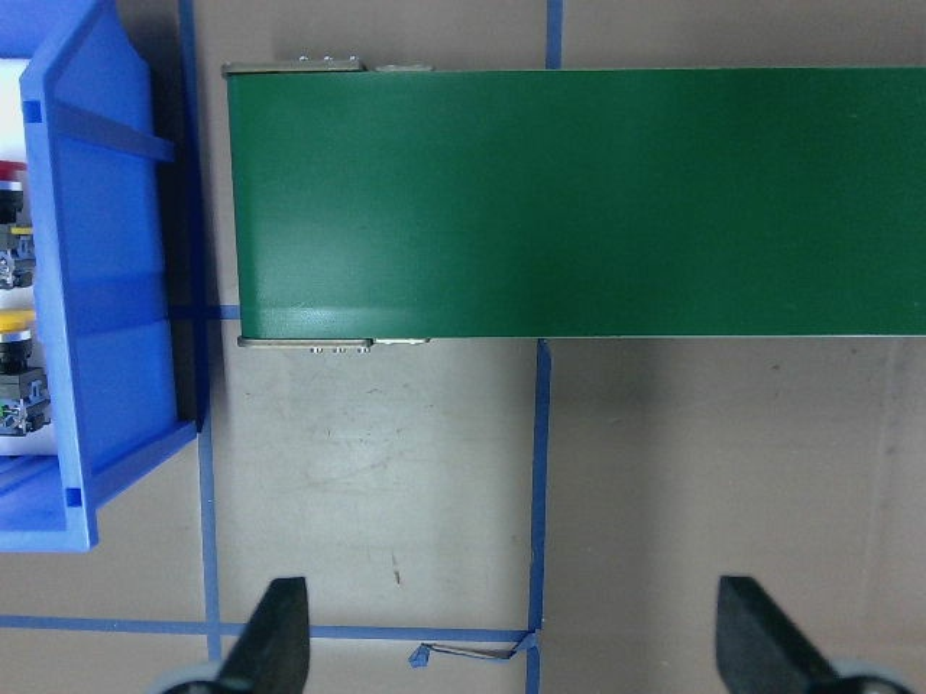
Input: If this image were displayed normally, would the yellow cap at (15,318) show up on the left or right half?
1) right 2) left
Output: 2)
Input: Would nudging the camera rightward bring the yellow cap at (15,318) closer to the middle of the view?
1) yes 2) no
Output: 2)
